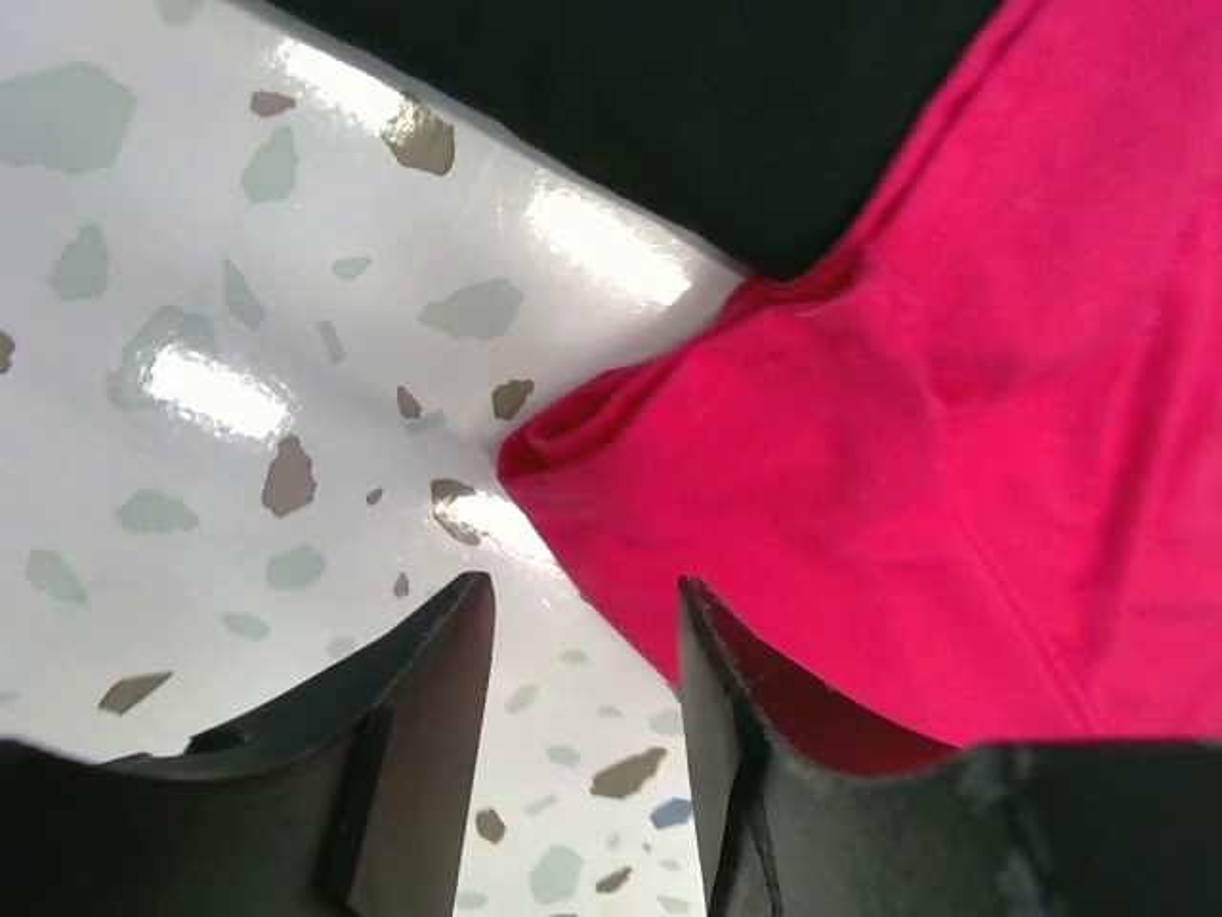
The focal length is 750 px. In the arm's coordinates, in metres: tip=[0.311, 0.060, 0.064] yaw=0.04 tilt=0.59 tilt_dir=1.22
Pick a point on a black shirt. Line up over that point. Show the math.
Black shirt: at (726, 96)
Going straight down, the gripper lands at: (539, 498)
Offset right in the image: about 0.041 m
Offset up in the image: about 0.096 m
Image right, in the arm's axes = (cos(yaw), sin(yaw)) = (cos(0.04), sin(0.04)) = (0.999, 0.040)
Image up, in the arm's axes = (-sin(yaw), cos(yaw)) = (-0.040, 0.999)
Move = offset right * image right + offset up * image up = 0.041 * (0.999, 0.040) + 0.096 * (-0.040, 0.999) = (0.037, 0.098) m
Target = tip + move = (0.311, 0.060) + (0.037, 0.098) = (0.348, 0.158) m
Distance to move = sqrt(0.037^2 + 0.098^2) = 0.105 m
Already lined up (within 0.02 m)? 0.105 >= 0.02, so no
